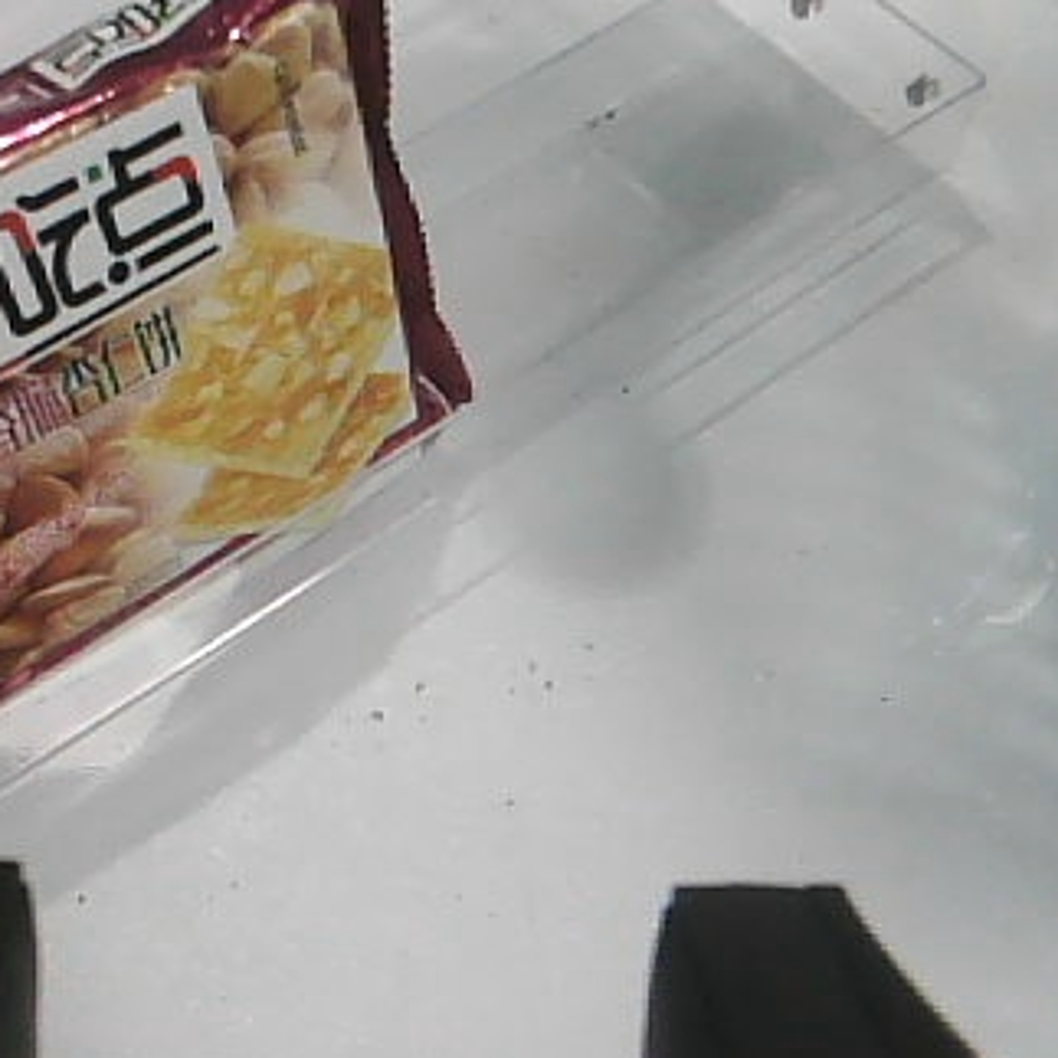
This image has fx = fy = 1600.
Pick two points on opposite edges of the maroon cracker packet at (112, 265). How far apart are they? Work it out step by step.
True span ≈ 11.4 cm
Endpoints: (5, 72), (264, 535)
Apparent span = √((264 − 5)² + (535 − 72)²) = 531 px
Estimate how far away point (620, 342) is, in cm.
42.8
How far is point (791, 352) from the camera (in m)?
0.426
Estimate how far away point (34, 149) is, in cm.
28.8
